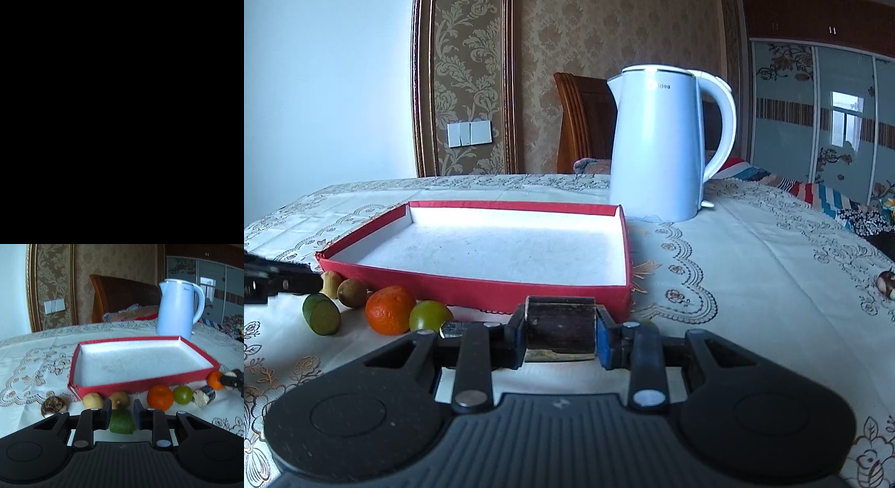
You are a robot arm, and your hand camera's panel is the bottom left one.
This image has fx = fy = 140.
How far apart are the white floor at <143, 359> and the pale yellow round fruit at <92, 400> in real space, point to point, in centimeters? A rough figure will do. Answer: 19
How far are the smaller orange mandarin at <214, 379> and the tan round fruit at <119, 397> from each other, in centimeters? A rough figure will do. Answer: 20
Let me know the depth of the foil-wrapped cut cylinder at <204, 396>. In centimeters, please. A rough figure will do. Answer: 20
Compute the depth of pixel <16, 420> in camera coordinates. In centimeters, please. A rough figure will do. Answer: 17
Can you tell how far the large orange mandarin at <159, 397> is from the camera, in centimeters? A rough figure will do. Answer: 20
